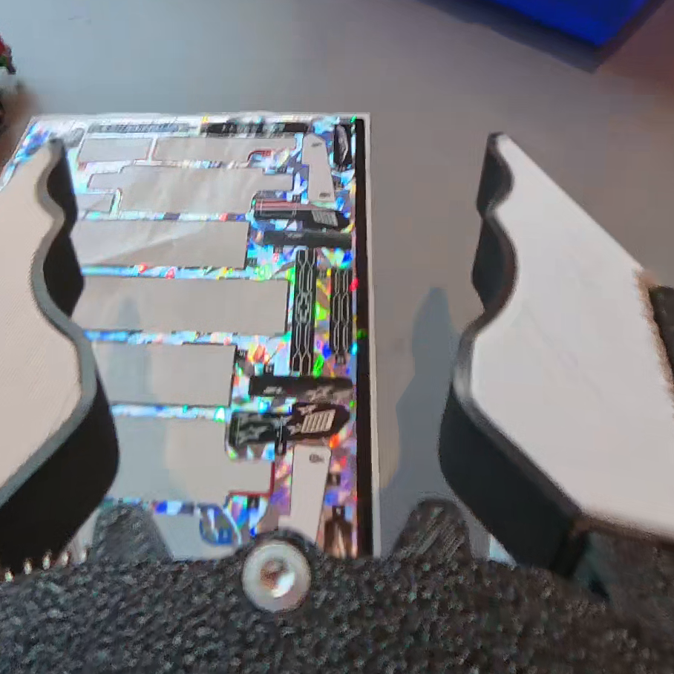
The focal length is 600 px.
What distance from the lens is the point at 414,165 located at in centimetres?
24.3

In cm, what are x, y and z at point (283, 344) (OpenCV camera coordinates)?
(-1.9, 0.0, 21.2)

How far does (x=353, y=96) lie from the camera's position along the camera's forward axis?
26.0 cm

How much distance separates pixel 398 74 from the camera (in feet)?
0.869

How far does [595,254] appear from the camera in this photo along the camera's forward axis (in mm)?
99

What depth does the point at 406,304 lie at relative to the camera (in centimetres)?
21.8

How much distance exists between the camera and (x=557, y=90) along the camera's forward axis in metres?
0.259

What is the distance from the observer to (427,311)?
0.217 m

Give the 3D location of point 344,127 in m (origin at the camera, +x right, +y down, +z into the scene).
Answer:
(0.003, -0.095, 0.253)

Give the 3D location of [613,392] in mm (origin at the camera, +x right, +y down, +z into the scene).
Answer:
(33, 5, 80)

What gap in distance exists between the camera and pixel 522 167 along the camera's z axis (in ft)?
0.384

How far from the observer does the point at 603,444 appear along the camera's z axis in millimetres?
75
